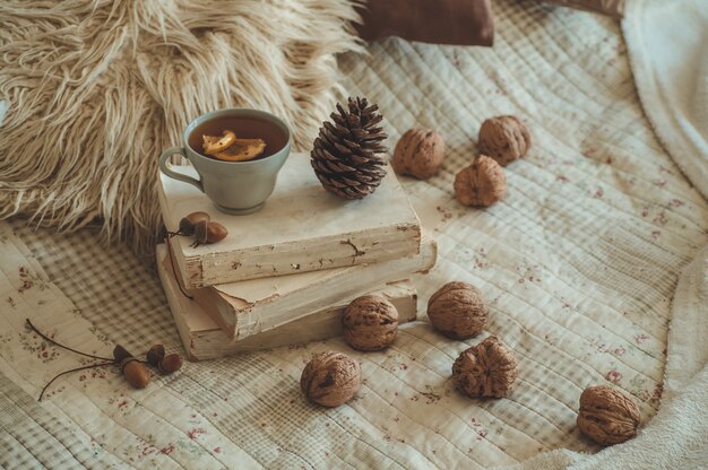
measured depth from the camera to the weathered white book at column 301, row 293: 798 mm
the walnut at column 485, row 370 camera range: 774 mm
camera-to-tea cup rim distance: 816 mm
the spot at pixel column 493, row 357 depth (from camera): 773 mm
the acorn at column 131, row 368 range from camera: 771 mm
